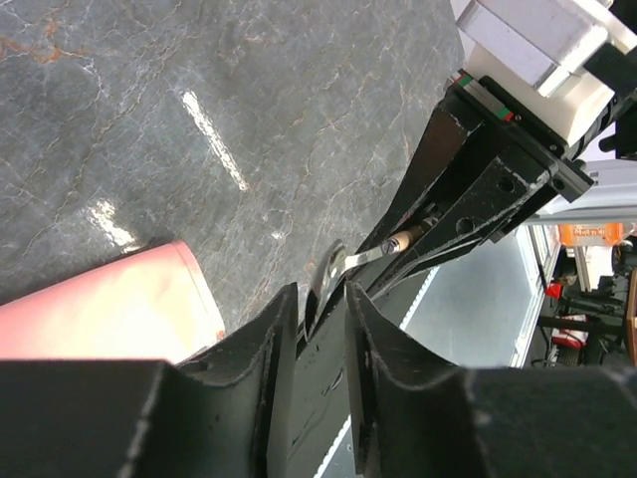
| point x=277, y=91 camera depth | 384 mm |
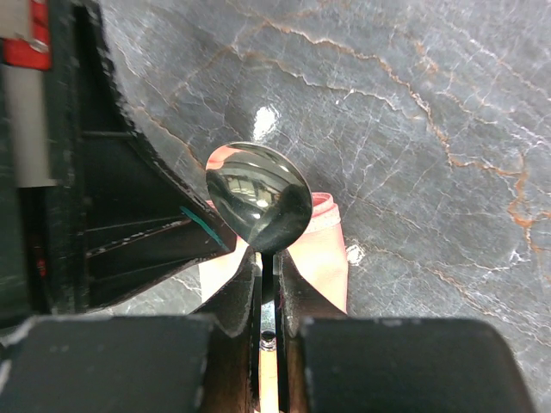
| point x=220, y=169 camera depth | 112 mm |
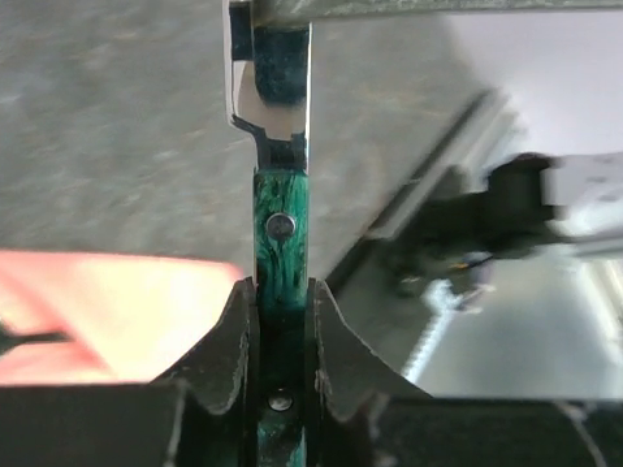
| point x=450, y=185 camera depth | 614 mm |
